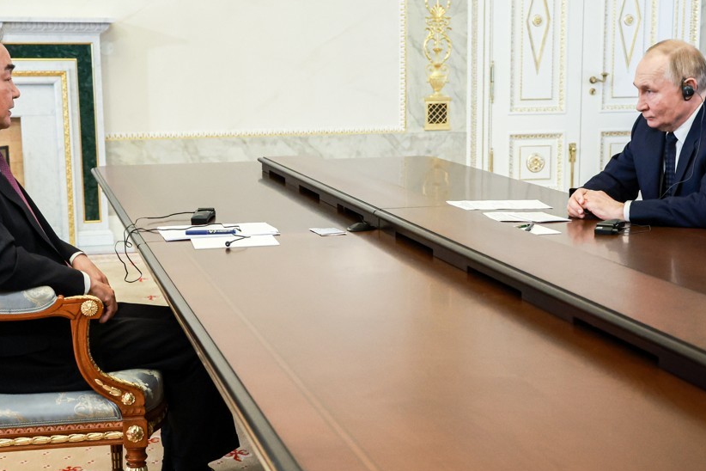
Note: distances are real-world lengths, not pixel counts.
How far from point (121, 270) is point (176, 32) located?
5.44ft

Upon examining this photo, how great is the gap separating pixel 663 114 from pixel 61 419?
6.90 ft

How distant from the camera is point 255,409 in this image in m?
1.41

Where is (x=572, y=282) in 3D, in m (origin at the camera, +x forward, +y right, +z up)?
(2.00, 0.44, -0.09)

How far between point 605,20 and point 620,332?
231 inches

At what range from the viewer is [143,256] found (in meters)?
2.66

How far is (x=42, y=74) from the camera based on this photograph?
243 inches

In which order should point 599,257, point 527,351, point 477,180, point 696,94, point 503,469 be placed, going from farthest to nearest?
1. point 477,180
2. point 696,94
3. point 599,257
4. point 527,351
5. point 503,469

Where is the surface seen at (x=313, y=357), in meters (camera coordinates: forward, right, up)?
(1.65, -0.07, -0.20)

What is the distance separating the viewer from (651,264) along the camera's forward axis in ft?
7.78

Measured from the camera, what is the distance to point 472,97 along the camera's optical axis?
711 centimetres

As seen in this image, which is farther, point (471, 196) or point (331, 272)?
point (471, 196)

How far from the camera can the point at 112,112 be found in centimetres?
647

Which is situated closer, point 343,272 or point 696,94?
point 343,272

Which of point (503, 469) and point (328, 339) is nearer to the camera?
point (503, 469)

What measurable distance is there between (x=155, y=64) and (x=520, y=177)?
2713 mm

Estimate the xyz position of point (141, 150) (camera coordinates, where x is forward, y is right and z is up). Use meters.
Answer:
(6.54, -1.39, 0.55)

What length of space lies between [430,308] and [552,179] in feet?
18.2

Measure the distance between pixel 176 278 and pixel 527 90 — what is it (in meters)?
5.25

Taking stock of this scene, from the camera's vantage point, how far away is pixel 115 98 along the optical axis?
21.2 ft

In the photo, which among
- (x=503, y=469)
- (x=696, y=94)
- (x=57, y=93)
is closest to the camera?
(x=503, y=469)

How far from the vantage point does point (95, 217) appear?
6.42m

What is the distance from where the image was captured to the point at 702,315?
1.71m
